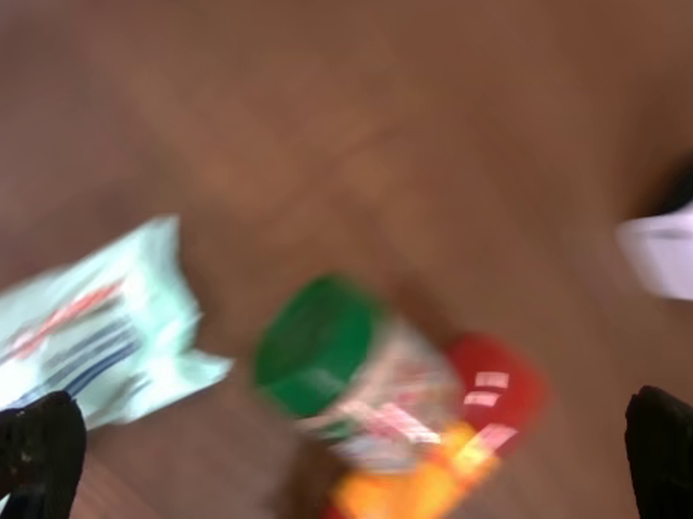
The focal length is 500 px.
If a robot misplaced the packet at (83,333) onto the green-lidded jar's location, which direction in the image fixes it, left or right?
A. left B. right
Answer: A. left
Suppose a robot must pull the packet at (83,333), not push it, so it lines up with the image centre. Which side of the packet at (83,333) should the gripper hold, right or left?
A. right B. left
Answer: A. right
